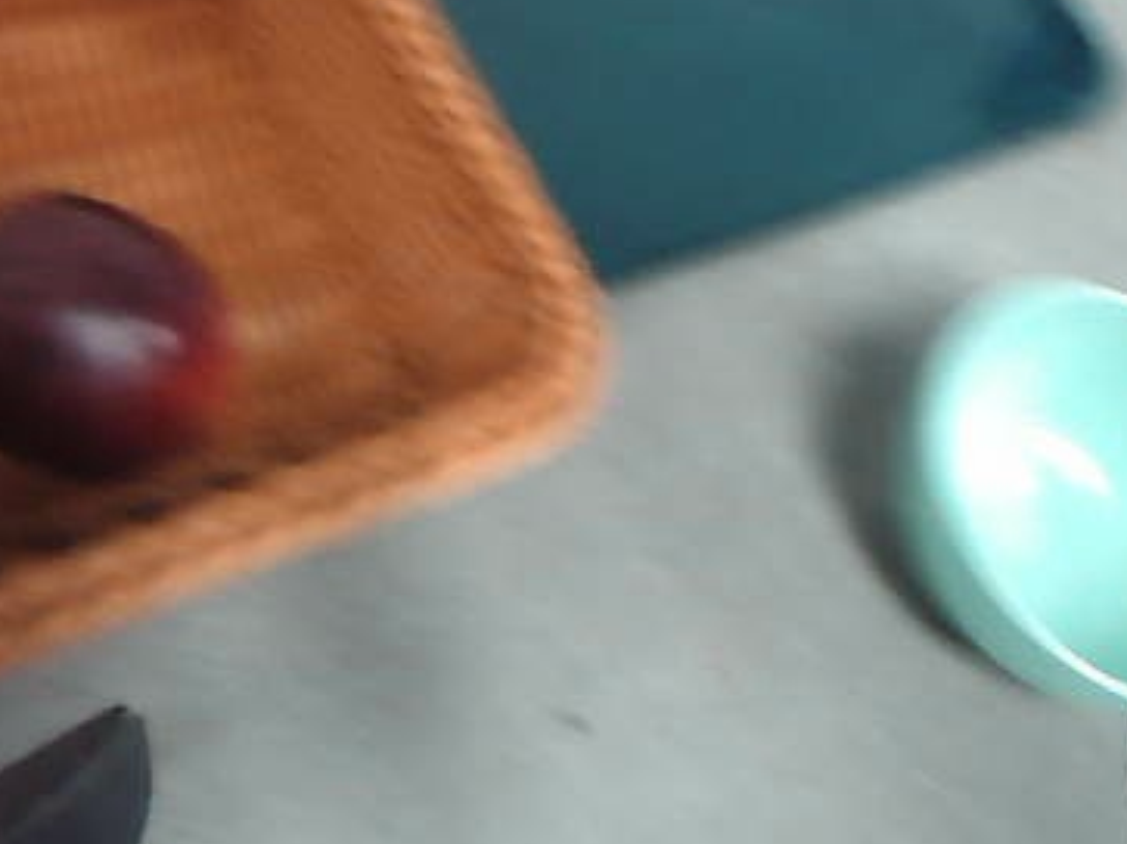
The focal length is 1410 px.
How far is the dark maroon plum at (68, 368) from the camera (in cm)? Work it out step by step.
Real size ≈ 5.6 cm
Edge pixels: (24, 457), (142, 221)
Size in the image = √((142 − 24)² + (457 − 221)²) = 264 px
Depth = focal length × real size ÷ size in the image = 1410 × 5.6 ÷ 264 = 29.9 cm
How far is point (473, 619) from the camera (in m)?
0.36
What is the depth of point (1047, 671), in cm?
37.0
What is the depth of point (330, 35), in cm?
37.0
